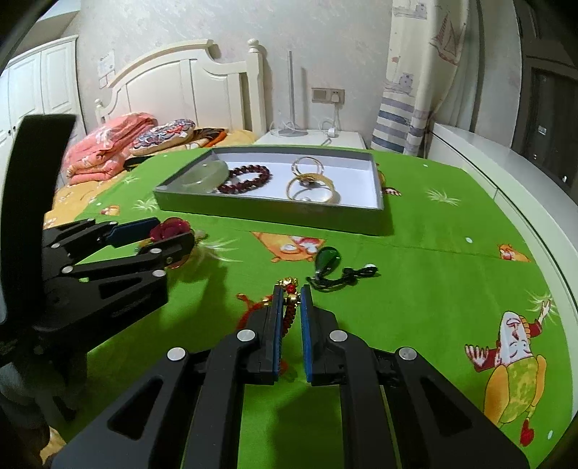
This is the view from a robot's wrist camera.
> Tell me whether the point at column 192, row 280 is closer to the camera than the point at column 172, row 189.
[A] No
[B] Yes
B
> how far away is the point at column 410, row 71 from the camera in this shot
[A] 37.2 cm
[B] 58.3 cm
B
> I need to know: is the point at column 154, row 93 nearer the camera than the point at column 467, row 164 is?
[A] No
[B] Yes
A
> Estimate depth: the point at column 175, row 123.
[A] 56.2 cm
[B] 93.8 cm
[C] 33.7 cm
B
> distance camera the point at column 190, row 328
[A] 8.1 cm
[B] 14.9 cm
B
